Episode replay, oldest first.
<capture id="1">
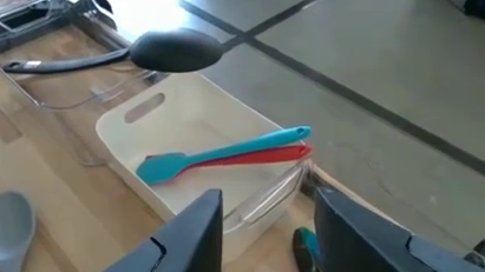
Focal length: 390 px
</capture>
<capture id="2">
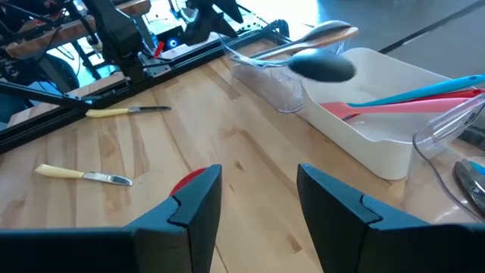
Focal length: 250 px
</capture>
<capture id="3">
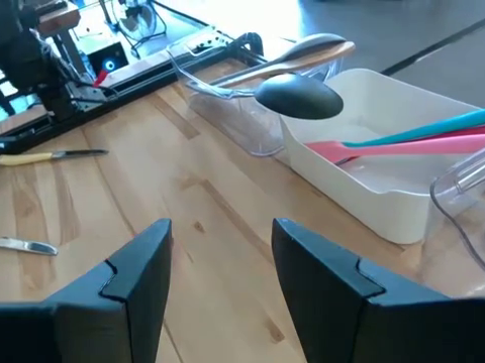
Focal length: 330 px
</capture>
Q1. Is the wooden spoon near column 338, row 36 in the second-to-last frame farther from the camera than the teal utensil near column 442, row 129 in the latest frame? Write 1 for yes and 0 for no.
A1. 1

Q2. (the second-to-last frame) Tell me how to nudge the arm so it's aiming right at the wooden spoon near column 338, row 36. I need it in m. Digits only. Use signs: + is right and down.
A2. [0.139, -0.064]

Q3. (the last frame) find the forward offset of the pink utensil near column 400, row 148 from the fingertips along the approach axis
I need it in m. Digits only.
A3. 0.228

